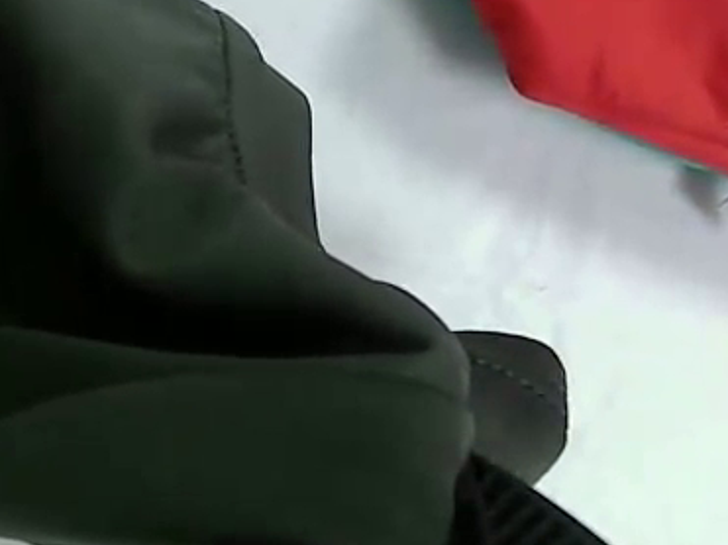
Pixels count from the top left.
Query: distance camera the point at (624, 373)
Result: 8.2 inches
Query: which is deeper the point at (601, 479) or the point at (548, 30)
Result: the point at (601, 479)
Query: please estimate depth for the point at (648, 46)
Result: 7.1 inches
